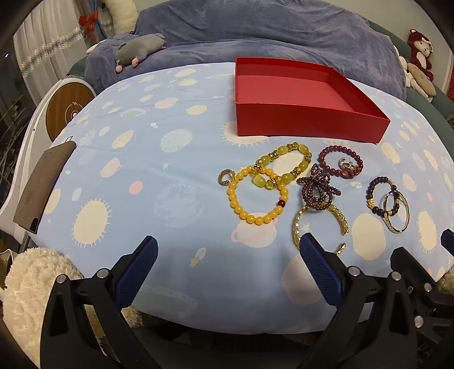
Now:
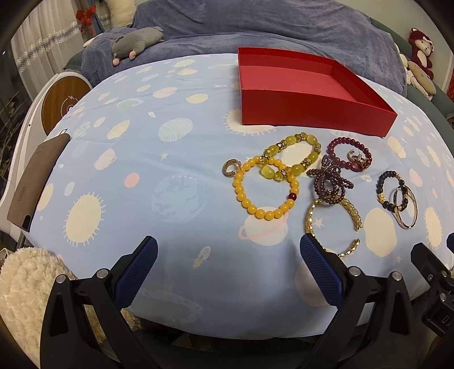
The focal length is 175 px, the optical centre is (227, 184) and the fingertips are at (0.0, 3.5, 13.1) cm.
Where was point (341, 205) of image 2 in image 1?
[328, 211]
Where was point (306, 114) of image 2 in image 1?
[300, 125]
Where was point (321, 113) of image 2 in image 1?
[313, 123]
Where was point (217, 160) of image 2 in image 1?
[213, 170]
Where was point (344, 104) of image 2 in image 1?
[337, 113]
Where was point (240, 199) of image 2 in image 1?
[233, 206]
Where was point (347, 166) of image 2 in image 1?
[337, 173]
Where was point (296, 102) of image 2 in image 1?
[290, 114]
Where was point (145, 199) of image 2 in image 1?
[148, 205]
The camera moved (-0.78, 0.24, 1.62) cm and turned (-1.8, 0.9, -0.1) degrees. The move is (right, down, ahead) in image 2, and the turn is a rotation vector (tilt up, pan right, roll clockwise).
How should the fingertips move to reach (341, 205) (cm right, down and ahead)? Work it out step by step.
Match in image 1: (328, 211)
Lens distortion: too large to triangulate
Estimated depth ≈ 13.9 cm
Right of the camera ≈ 10.7 cm
Down from the camera ≈ 1.9 cm
Offset = (right, down, depth) − fingertips = (10.7, 1.9, 13.9) − (0.0, 3.5, 13.1) = (10.7, -1.6, 0.8) cm
Between the fingers? no
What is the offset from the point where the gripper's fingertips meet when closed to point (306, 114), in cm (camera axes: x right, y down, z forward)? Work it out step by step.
Match in image 1: (300, 125)
Lens distortion: too large to triangulate
Estimated depth ≈ 18.3 cm
Right of the camera ≈ 9.6 cm
Down from the camera ≈ -8.4 cm
Offset = (right, down, depth) − fingertips = (9.6, -8.4, 18.3) − (0.0, 3.5, 13.1) = (9.6, -11.9, 5.2) cm
Between the fingers? no
